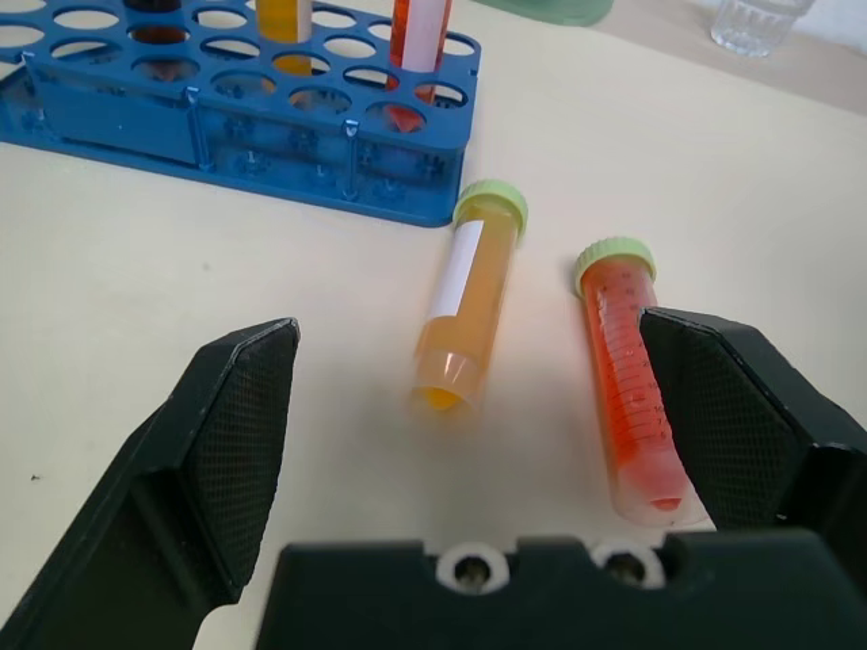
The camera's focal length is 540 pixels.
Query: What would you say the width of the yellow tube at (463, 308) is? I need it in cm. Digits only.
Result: 2.5
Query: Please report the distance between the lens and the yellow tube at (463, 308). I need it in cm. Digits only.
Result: 19.1
